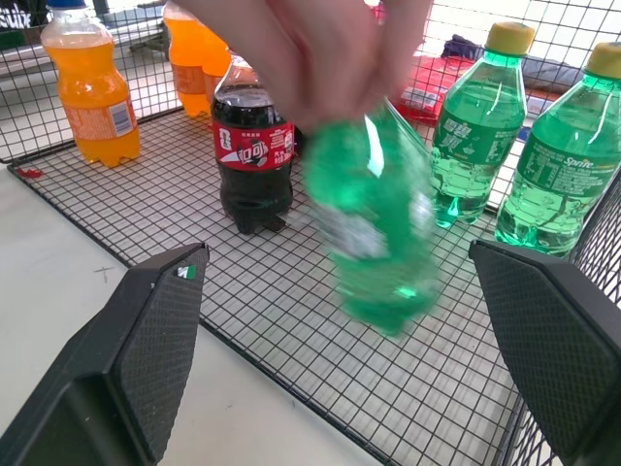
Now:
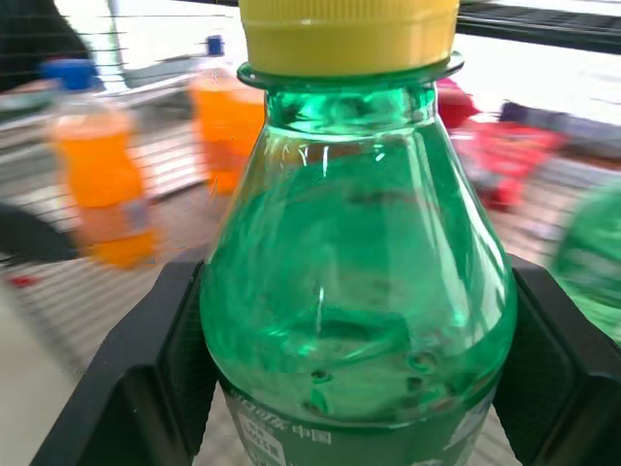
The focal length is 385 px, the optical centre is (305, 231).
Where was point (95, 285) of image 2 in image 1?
[91, 178]
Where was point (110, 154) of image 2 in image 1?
[99, 63]
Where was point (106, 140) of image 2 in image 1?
[95, 51]
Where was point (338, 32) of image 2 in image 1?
out of view
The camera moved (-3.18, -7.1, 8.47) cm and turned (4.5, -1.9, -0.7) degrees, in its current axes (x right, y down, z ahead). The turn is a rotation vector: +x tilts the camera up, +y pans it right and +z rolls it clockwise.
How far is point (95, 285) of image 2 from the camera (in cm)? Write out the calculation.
Match in image 1: (91, 178)
Lens distortion: small
Corrected for the turn = (91, 178) rotated by (-4.5, 1.9, 0.7) degrees = (109, 207)
Parallax in y = 207 - 285 = -78 px
Pixels from centre = 207 - 231 = -24 px
Depth = (focal length * move down - pixels from centre * move ahead) / parallax = (385 * (-7.1) - (-24) * 8.47) / (-78) = (-2733.5 - (-203.28)) / (-78) = -2530.22 / (-78) = 32.4 cm
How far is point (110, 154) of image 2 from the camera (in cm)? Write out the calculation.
Match in image 1: (99, 63)
Lens distortion: small
Corrected for the turn = (99, 63) rotated by (-4.5, 1.9, 0.7) degrees = (123, 98)
Parallax in y = 98 - 154 = -56 px
Pixels from centre = 98 - 231 = -133 px
Depth = (focal length * move down - pixels from centre * move ahead) / parallax = (385 * (-7.1) - (-133) * 8.47) / (-56) = (-2733.5 - (-1126.51)) / (-56) = -1606.99 / (-56) = 28.7 cm
